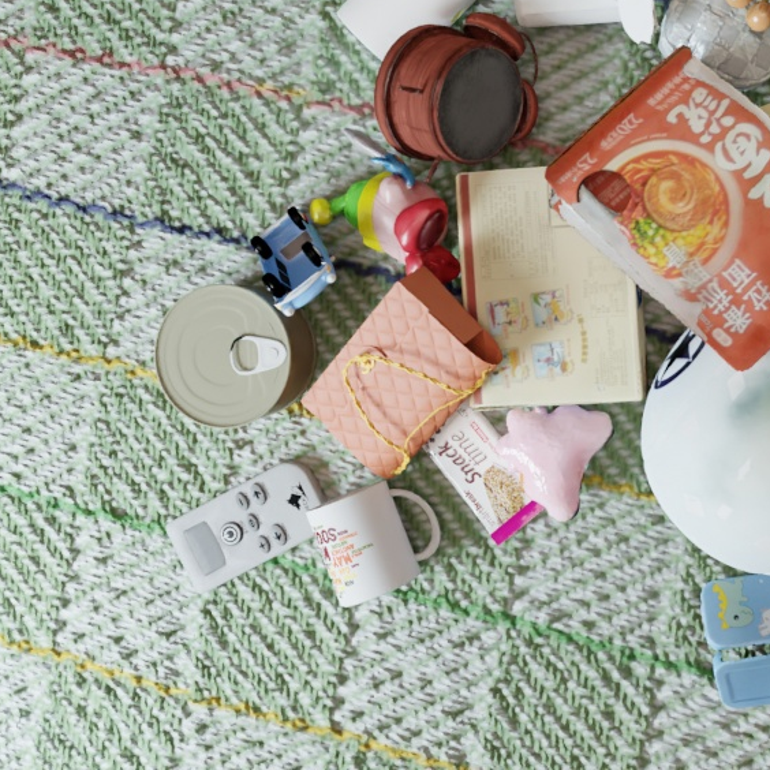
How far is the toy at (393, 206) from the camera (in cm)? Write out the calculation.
Edge pixels: (312, 199), (457, 277)
Physical span: about 14.5 cm
Apparent span = sqrt((457 - 312)^2 + (277 - 199)^2) = 165 px
Focal length: about 1250 px
Distance = focal length * physical span / apparent span = 1250 * 14.5 / 165 = 109.8 cm
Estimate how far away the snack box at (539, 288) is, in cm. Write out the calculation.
Edge pixels: (541, 166), (541, 407)
Physical span: about 21.1 cm
Apparent span = 407 - 166 = 241 px
Distance = focal length * physical span / apparent span = 1250 * 21.1 / 241 = 109.4 cm
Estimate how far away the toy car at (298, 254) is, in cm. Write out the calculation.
Edge pixels: (273, 225), (312, 300)
Physical span: about 7.4 cm
Apparent span = sqrt((312 - 273)^2 + (300 - 225)^2) = 85 px
Distance = focal length * physical span / apparent span = 1250 * 7.4 / 85 = 108.8 cm
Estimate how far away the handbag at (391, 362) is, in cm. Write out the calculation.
Edge pixels: (463, 307), (338, 441)
Physical span: about 15.9 cm
Apparent span = sqrt((463 - 338)^2 + (441 - 307)^2) = 183 px
Distance = focal length * physical span / apparent span = 1250 * 15.9 / 183 = 108.6 cm
